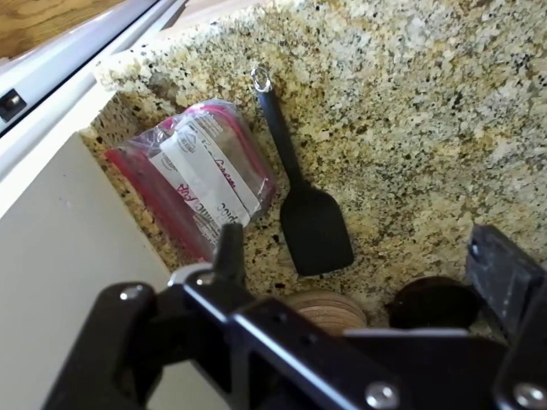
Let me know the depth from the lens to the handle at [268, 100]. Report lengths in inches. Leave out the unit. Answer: 20.5
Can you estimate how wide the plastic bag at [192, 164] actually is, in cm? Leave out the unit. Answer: 15.6
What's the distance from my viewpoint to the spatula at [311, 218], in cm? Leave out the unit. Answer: 63.3
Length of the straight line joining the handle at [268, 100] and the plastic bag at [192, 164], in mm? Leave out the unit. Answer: 124
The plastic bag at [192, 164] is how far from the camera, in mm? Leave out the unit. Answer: 494
